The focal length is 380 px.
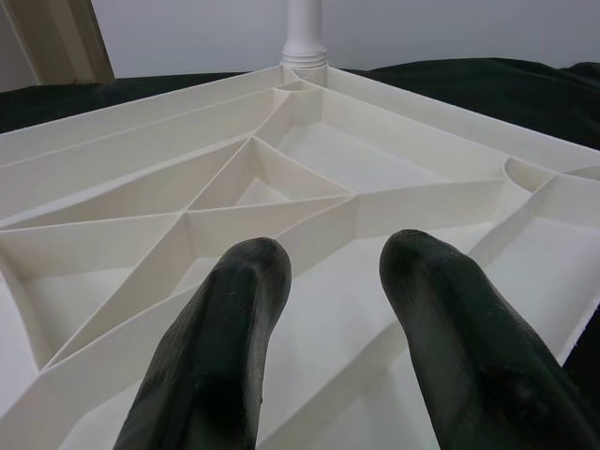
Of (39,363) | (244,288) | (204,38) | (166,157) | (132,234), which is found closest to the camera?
(244,288)

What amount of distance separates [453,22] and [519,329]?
531 mm

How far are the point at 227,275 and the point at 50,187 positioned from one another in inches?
9.40

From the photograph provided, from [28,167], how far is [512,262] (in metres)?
0.30

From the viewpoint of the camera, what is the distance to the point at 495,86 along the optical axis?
17.14 inches

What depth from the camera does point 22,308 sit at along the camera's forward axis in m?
0.17

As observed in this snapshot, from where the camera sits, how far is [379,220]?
0.22 metres

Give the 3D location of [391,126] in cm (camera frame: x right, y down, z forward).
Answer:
(7.0, -7.6, 30.4)

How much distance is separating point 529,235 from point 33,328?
0.26 m

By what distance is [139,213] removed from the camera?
0.24 metres

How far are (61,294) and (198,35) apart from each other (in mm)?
388

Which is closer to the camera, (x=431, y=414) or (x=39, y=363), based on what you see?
(x=431, y=414)

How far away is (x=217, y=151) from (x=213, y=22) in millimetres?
285

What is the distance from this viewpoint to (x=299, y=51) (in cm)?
38.7

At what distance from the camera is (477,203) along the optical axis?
23.3 cm

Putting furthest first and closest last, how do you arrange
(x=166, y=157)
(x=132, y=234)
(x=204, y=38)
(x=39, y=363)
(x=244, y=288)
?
(x=204, y=38) → (x=166, y=157) → (x=132, y=234) → (x=39, y=363) → (x=244, y=288)

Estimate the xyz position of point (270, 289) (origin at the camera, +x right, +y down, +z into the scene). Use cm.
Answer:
(-0.7, 1.4, 8.3)

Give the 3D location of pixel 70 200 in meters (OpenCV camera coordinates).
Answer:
(-0.152, -0.015, 0.254)

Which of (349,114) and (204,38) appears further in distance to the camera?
(204,38)

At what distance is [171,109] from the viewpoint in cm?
32.3

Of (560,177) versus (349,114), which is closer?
(560,177)

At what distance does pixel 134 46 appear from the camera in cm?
47.8

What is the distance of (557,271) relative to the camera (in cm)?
20.2
